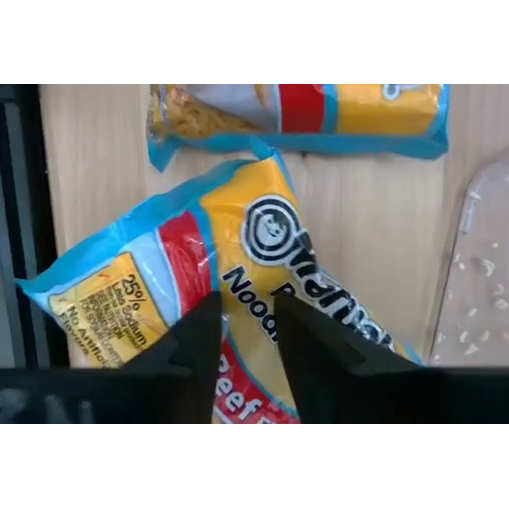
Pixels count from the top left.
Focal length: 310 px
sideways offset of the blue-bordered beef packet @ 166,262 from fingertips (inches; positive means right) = -1.1
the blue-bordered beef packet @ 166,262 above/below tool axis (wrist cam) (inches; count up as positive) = +0.7
